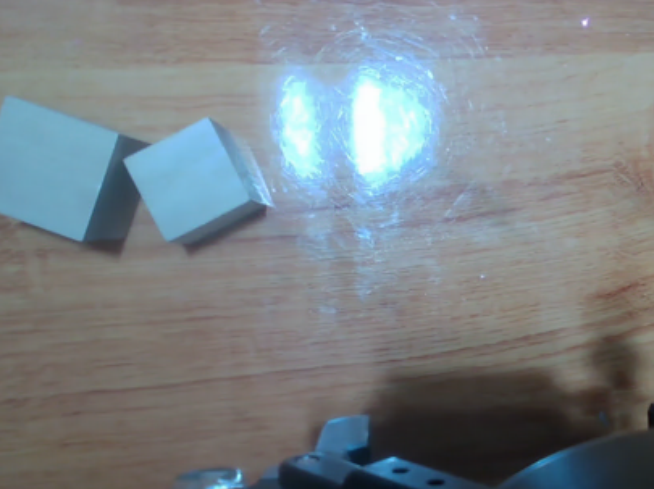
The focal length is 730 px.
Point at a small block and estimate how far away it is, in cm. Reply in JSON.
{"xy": [52, 183], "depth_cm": 36.9}
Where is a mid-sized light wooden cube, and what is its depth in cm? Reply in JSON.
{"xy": [196, 176], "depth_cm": 37.9}
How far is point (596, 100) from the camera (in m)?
0.424
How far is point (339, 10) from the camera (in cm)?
42.3
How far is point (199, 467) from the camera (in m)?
0.431
